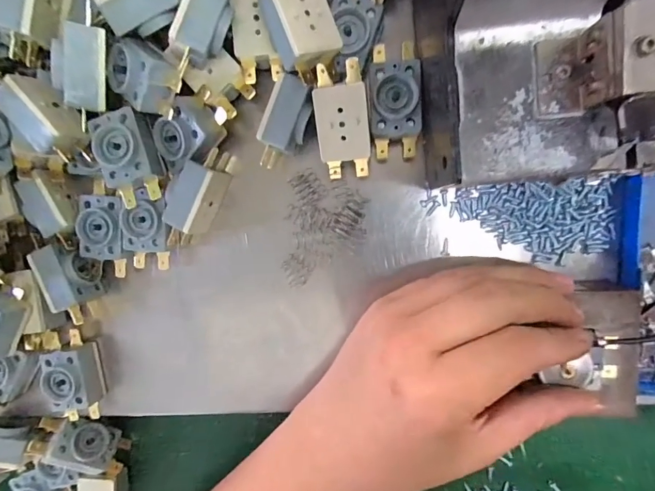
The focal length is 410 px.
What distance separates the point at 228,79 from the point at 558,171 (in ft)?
0.538

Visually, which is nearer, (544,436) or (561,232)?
(561,232)

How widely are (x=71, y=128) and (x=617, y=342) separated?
0.293 m

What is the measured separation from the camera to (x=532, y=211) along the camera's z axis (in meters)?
0.216

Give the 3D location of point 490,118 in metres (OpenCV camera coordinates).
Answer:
(0.058, -0.045, 0.144)

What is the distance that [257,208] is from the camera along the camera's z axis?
23.8 cm

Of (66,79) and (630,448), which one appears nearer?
(66,79)

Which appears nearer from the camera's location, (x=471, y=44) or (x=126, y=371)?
(x=471, y=44)

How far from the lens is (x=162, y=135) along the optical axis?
216mm

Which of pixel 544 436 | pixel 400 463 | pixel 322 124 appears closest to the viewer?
pixel 400 463

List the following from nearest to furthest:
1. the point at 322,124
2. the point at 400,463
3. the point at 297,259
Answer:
the point at 400,463
the point at 322,124
the point at 297,259

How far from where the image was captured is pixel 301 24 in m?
0.186

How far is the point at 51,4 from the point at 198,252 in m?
0.139

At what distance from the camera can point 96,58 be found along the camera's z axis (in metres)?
0.190

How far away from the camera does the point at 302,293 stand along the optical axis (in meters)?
0.235

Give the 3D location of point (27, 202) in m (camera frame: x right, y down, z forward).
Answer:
(-0.169, -0.024, 0.229)

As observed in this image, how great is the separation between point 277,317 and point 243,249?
0.148ft

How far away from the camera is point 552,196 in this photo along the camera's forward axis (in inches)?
8.35

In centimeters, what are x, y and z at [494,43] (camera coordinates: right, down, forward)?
(5.8, -7.0, 14.1)

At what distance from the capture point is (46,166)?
0.230m

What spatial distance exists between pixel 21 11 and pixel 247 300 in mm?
173

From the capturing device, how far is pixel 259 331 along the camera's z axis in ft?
0.805

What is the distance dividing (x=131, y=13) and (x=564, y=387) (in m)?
0.265
